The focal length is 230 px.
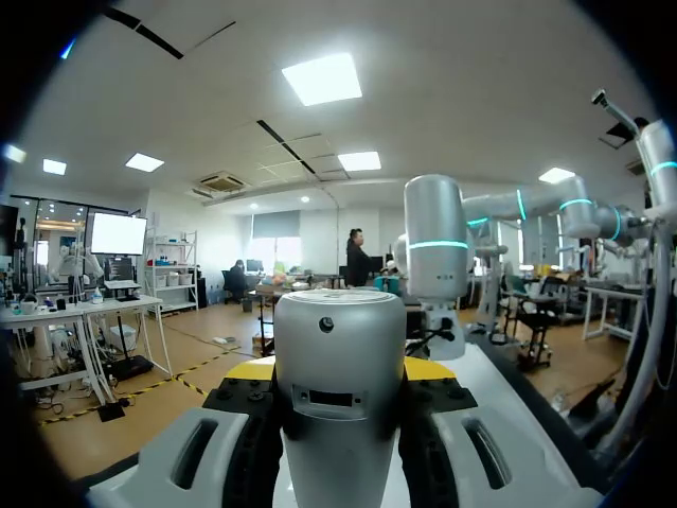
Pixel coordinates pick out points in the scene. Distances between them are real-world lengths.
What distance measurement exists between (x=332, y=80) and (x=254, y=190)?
3.369 meters

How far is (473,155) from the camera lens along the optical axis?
106.23 inches

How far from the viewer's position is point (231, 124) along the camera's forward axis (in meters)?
2.086

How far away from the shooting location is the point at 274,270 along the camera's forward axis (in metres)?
2.439

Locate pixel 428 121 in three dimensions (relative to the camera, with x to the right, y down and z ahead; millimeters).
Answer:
(1031, -1555, 2129)

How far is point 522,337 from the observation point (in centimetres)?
205.0

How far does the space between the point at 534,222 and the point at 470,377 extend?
194.91 inches

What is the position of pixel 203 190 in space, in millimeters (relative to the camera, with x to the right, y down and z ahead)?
(-2859, -1372, 4021)

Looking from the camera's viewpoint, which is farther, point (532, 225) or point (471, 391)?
point (532, 225)

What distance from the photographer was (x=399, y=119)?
217.0cm

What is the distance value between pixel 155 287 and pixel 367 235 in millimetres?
4679

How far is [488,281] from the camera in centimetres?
195.1

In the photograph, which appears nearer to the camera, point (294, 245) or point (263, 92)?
point (263, 92)

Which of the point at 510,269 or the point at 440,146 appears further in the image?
the point at 510,269

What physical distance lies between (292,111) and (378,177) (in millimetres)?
2294

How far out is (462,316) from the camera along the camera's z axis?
3.642 meters

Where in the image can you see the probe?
[340,391]

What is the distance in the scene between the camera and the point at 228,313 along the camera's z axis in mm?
4105
